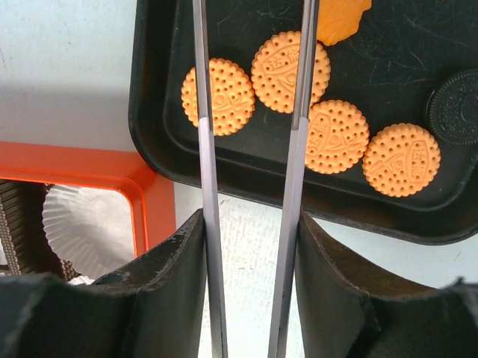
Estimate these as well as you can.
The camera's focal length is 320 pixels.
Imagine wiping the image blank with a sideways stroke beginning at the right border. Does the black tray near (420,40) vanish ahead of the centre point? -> Yes.
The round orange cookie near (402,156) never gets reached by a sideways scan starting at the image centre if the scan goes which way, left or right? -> Left.
